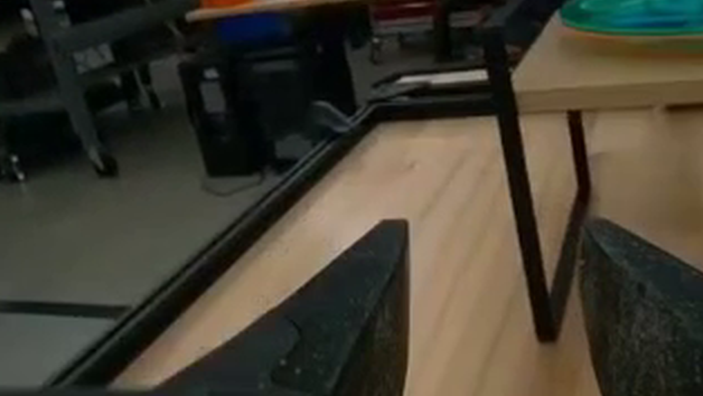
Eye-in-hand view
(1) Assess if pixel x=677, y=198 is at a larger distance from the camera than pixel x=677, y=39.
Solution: yes
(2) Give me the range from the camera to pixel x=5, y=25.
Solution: around 3890 mm
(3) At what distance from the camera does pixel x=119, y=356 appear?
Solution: around 481 mm
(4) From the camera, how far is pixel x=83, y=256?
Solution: around 2984 mm
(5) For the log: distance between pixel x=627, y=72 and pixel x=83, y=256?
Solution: around 2900 mm
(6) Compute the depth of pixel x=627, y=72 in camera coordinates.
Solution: around 341 mm
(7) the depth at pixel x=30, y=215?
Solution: around 3497 mm
